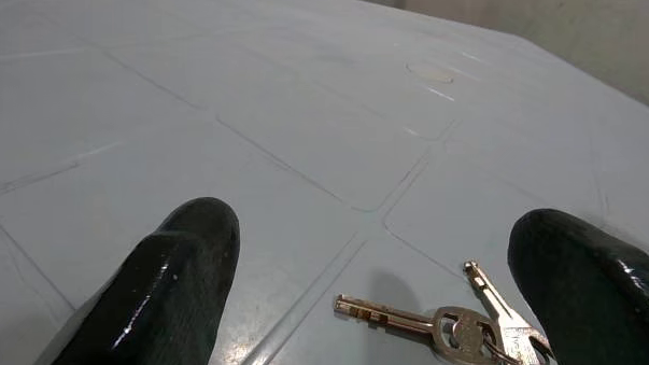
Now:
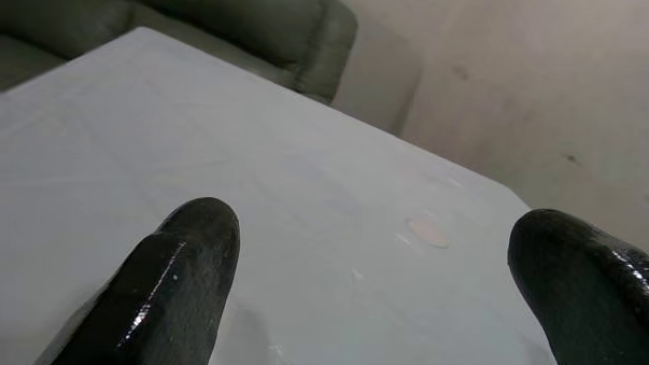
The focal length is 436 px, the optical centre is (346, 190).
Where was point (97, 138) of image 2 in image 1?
[58, 27]
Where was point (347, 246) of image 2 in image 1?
[341, 86]
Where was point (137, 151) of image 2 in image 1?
[103, 34]
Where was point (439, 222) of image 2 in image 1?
[444, 65]
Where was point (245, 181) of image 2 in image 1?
[225, 48]
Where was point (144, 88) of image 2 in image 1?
out of view
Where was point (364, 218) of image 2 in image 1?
[359, 66]
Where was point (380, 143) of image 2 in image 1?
[372, 13]
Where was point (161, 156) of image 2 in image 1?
[131, 36]
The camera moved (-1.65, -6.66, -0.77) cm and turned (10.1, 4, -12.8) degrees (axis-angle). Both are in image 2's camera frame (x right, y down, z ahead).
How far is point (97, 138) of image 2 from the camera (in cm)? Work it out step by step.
In image 1: (58, 27)
Lens distortion: small
Corrected for the turn = (58, 27) rotated by (-10.1, -4, 12.8) degrees = (67, 43)
Shift in y = 43 - 138 = -95 px
Pixels from centre = 43 - 190 = -147 px
Depth = (focal length × move down - pixels from centre × move ahead) / shift = (436 × (-6.66) - (-147) × (-0.77)) / (-95) = (-2903.76 - 113.19) / (-95) = -3016.95 / (-95) = 31.8 cm
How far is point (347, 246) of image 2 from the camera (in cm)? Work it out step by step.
In image 1: (341, 86)
Lens distortion: small
Corrected for the turn = (341, 86) rotated by (-10.1, -4, 12.8) degrees = (325, 162)
Shift in y = 162 - 246 = -84 px
Pixels from centre = 162 - 190 = -28 px
Depth = (focal length × move down - pixels from centre × move ahead) / shift = (436 × (-6.66) - (-28) × (-0.77)) / (-84) = (-2903.76 - 21.56) / (-84) = -2925.32 / (-84) = 34.8 cm
